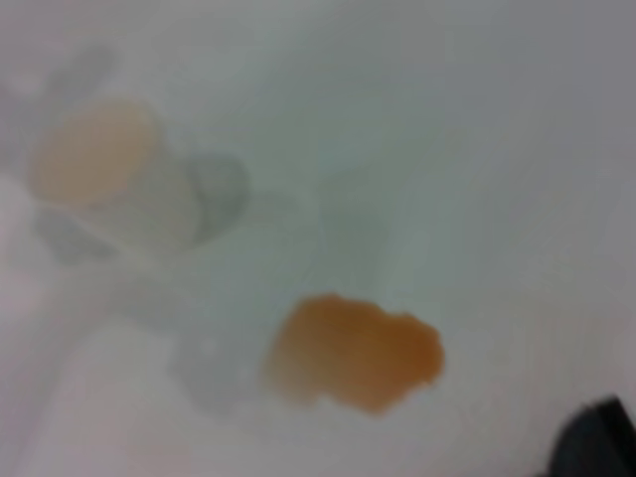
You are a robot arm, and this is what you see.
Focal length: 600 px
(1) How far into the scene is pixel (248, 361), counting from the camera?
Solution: 32.5 centimetres.
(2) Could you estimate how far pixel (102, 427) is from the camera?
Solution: 33.1 centimetres.
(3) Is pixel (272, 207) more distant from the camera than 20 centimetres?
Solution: Yep.
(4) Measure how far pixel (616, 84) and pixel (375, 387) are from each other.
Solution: 21.8 centimetres.
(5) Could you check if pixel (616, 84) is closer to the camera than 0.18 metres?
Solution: Nope.
